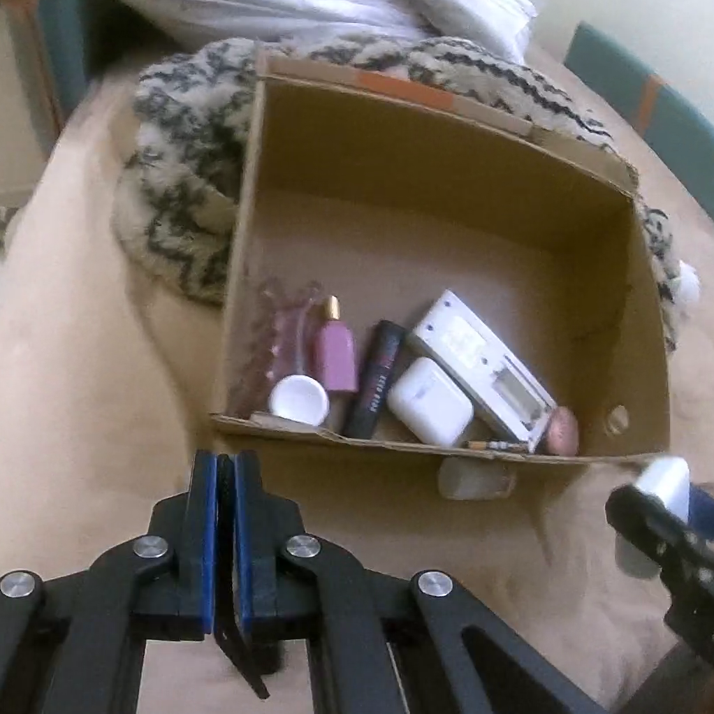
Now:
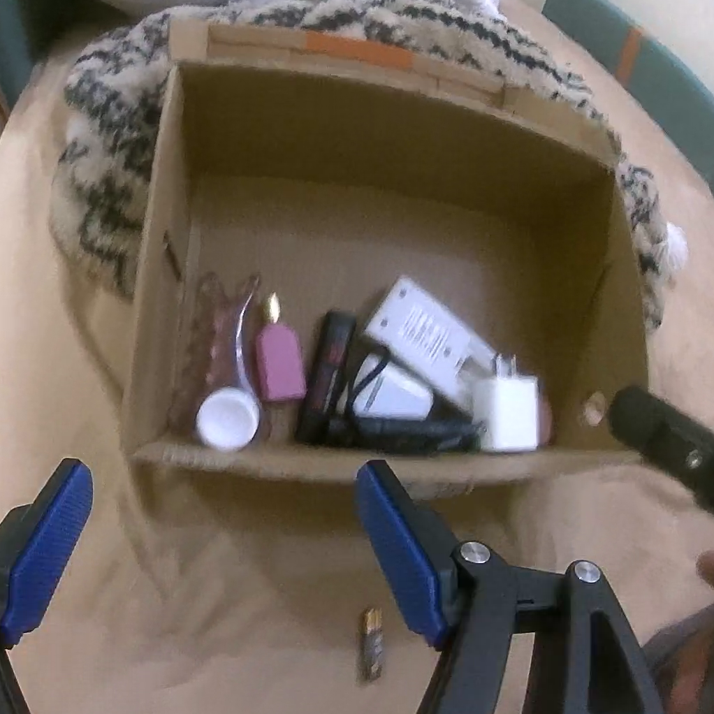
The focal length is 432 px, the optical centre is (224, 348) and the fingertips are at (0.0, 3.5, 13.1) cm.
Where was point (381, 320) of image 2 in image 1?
[428, 325]
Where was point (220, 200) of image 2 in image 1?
[282, 215]
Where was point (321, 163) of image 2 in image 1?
[376, 189]
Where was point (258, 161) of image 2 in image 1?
[320, 182]
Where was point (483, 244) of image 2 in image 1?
[516, 269]
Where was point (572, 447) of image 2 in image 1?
[598, 456]
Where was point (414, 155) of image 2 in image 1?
[459, 188]
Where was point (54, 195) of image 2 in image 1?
[120, 198]
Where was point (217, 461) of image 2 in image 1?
[302, 429]
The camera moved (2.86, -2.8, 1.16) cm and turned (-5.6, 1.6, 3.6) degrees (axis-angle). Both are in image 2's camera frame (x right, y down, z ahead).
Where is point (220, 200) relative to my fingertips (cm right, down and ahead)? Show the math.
Match in image 1: (282, 215)
Lens distortion: too large to triangulate
Depth ~ 27.0 cm
Right of the camera ~ -0.3 cm
Down from the camera ~ -9.6 cm
Offset = (right, down, depth) - fingertips = (-0.3, -9.6, 27.0) - (0.0, 3.5, 13.1) = (-0.3, -13.1, 13.9) cm
Between the fingers? no
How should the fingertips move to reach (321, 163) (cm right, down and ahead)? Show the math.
Match in image 1: (376, 189)
Lens distortion: too large to triangulate
Depth ~ 25.1 cm
Right of the camera ~ 6.2 cm
Down from the camera ~ -11.7 cm
Offset = (right, down, depth) - fingertips = (6.2, -11.7, 25.1) - (0.0, 3.5, 13.1) = (6.2, -15.2, 12.0) cm
Between the fingers? no
